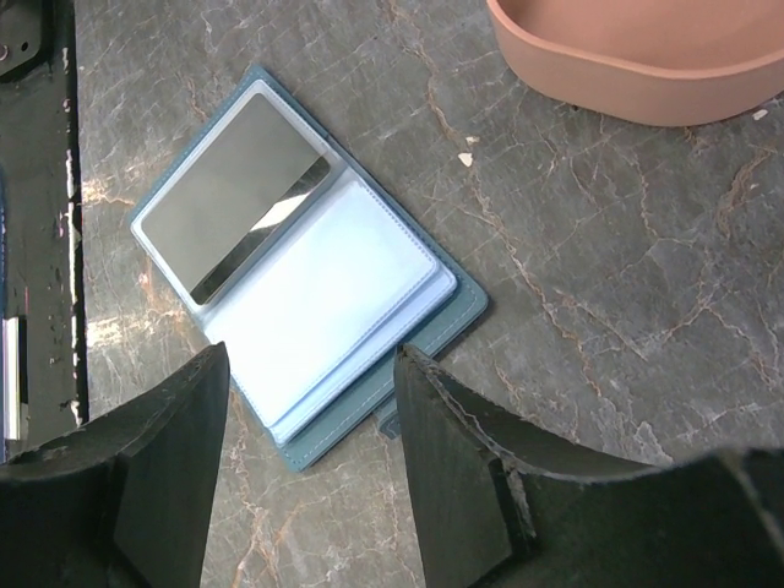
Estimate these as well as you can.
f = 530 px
How far in the gripper's pointing direction does the teal card holder near (314, 262) lie beyond the fingertips (inches)?
2.6 inches

What side-to-side motion aligns the claw with the black base rail near (14, 245) (inches)?
Left by 7.1 inches

Report the distance the black base rail near (14, 245) lies ahead of the fingertips along the gripper's heading. In inches, please.
5.6 inches

